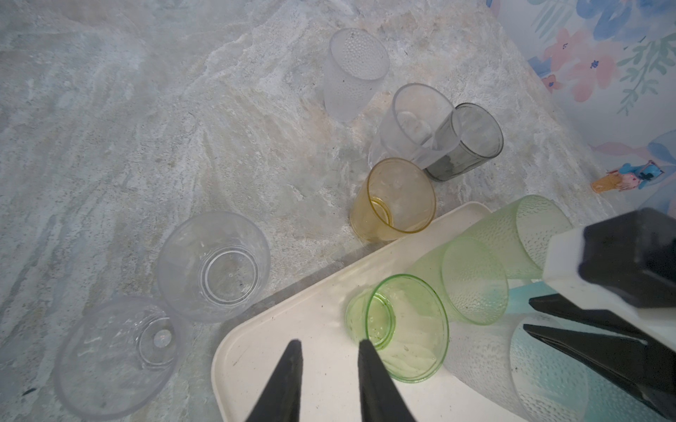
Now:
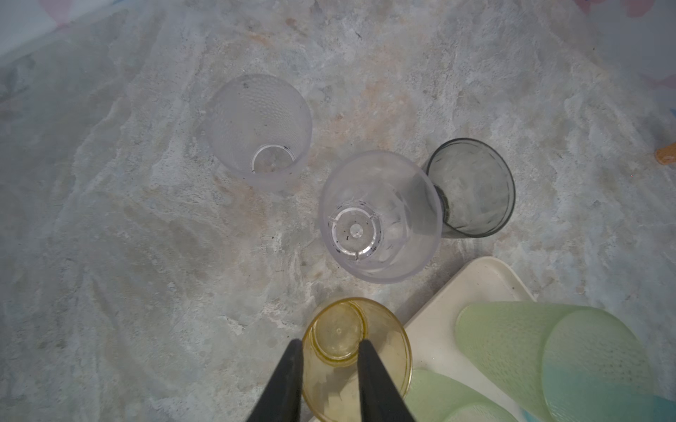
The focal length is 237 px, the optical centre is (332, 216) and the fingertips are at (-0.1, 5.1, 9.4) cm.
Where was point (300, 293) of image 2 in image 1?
[346, 188]
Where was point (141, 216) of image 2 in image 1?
[246, 105]
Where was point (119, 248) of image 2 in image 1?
[227, 119]
